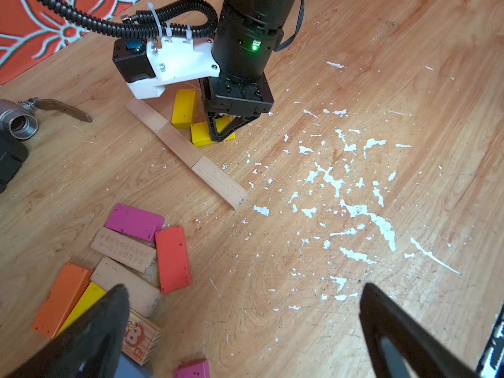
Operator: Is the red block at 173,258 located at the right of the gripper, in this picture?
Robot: No.
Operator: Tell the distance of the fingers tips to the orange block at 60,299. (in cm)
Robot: 25.3
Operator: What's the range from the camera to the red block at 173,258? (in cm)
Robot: 24.9
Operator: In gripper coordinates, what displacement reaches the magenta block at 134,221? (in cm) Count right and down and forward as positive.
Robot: [-12.8, 9.1, 15.1]
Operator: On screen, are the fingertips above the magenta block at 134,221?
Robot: No.
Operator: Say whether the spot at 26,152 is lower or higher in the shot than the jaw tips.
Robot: Higher.
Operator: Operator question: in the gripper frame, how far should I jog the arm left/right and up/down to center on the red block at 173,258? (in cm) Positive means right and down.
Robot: [-7.5, 10.9]
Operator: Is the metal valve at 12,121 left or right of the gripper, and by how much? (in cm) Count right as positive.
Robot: -32.1
